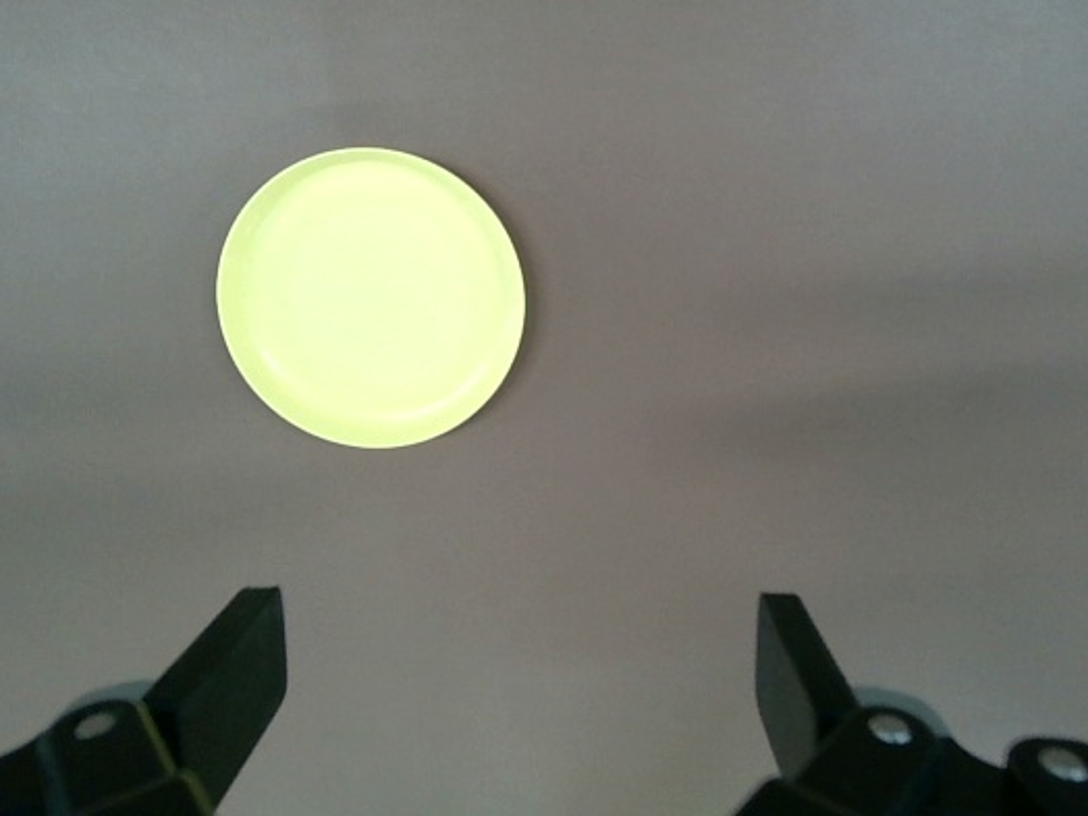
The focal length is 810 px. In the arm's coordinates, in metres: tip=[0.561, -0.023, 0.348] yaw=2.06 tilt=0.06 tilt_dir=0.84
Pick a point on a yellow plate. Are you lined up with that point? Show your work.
Yellow plate: at (372, 295)
Going straight down, the gripper lands at: (548, 319)
Error right in the image: about -0.109 m
Error up in the image: about 0.017 m
Image right, in the arm's axes = (cos(yaw), sin(yaw)) = (cos(2.06), sin(2.06)) = (-0.470, 0.883)
Image up, in the arm's axes = (-sin(yaw), cos(yaw)) = (-0.883, -0.470)
Move = error right * image right + error up * image up = -0.109 * (-0.470, 0.883) + 0.017 * (-0.883, -0.470) = (0.036, -0.104) m
Target = tip + move = (0.561, -0.023) + (0.036, -0.104) = (0.597, -0.127) m
Distance to move = sqrt(0.036^2 + (-0.104)^2) = 0.110 m
Lined up (within 0.02 m)? 0.110 >= 0.02, so no
